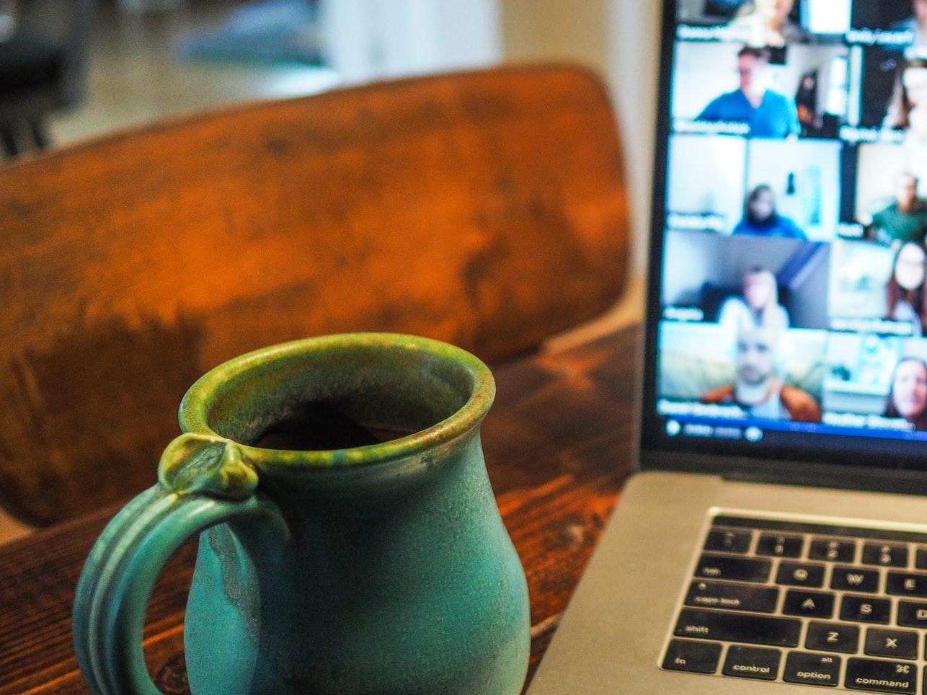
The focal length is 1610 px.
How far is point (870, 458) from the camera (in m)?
0.588
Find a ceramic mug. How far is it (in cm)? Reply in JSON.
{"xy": [321, 549], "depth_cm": 42.3}
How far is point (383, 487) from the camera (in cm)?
41.8
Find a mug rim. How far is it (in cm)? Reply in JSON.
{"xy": [352, 453], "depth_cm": 40.8}
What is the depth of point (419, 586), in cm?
43.1
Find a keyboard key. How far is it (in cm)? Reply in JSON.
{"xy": [737, 628], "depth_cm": 50.8}
